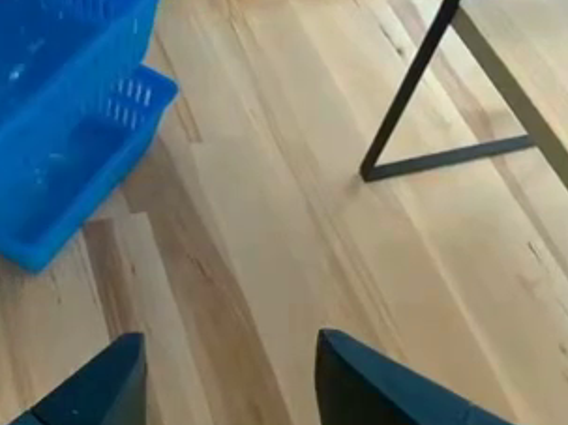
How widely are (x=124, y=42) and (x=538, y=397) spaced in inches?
12.71

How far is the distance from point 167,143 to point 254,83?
3.68 inches

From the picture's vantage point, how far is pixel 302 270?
1.317 feet

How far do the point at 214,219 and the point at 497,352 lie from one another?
198mm

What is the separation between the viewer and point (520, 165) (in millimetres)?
502

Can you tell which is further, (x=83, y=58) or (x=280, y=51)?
(x=280, y=51)

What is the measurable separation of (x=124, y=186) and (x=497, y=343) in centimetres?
26.3

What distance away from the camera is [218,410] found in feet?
1.103

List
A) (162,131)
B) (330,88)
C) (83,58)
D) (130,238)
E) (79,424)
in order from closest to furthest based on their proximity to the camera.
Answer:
1. (79,424)
2. (83,58)
3. (130,238)
4. (162,131)
5. (330,88)

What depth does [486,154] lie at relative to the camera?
49.9 cm

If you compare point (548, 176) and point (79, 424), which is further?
point (548, 176)

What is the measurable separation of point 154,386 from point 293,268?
4.74 inches

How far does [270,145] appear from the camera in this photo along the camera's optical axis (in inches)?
17.84

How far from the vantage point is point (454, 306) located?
16.39 inches

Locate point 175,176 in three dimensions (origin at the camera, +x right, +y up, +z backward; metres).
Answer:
(-0.076, 0.025, -0.417)

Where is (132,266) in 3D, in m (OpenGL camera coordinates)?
(-0.096, -0.034, -0.371)

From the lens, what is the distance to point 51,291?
348 millimetres

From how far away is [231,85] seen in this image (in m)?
0.477

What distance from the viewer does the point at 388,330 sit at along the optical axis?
394mm

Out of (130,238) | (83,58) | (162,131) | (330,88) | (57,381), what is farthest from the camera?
(330,88)

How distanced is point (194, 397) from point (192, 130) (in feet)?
0.649

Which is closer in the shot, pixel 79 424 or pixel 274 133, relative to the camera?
pixel 79 424

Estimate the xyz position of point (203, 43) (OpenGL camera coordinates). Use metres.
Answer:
(-0.066, 0.135, -0.494)
